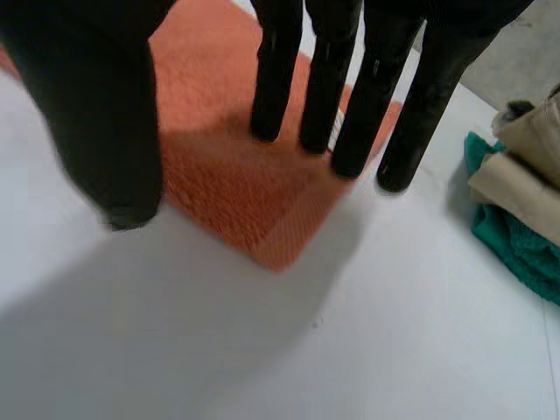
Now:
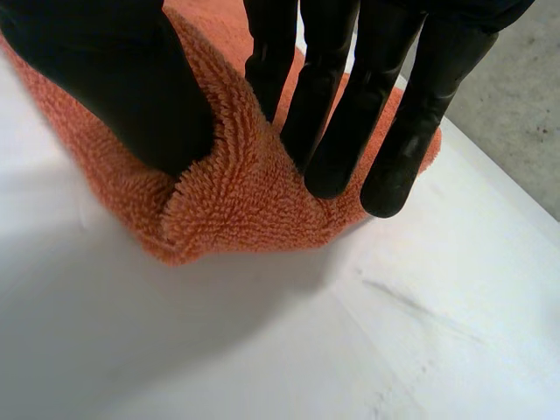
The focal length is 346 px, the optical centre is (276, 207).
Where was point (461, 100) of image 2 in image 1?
out of view
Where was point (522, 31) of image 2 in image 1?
out of view
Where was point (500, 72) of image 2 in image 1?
out of view
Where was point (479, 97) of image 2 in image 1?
out of view
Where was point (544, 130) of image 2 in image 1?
out of view
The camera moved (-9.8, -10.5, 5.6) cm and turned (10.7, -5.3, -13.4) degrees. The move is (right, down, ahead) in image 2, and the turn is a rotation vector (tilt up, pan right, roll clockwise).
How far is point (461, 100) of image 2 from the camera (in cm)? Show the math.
Match in image 1: out of view, so can't triangulate
Estimated depth ≈ 57.6 cm
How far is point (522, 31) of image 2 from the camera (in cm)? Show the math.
Match in image 1: out of view, so can't triangulate
Estimated depth ≈ 50.9 cm
